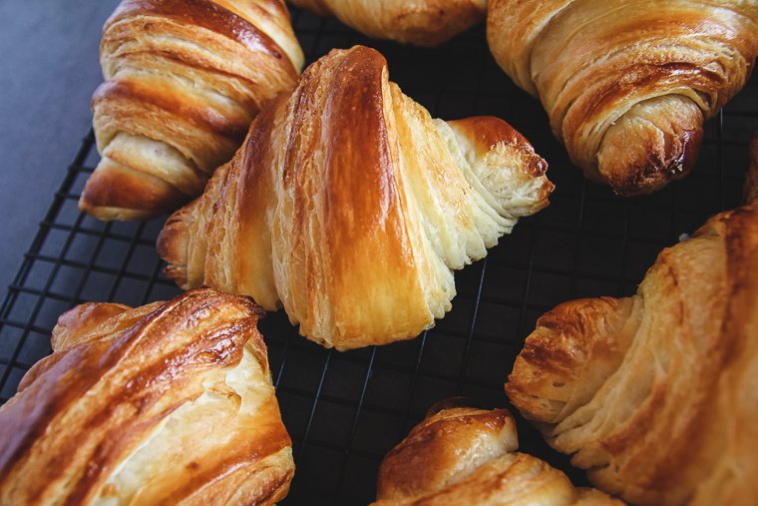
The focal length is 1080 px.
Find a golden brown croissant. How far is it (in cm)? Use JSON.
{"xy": [355, 205], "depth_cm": 32.8}
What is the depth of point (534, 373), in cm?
32.1
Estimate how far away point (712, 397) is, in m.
0.28
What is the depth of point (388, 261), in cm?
32.9
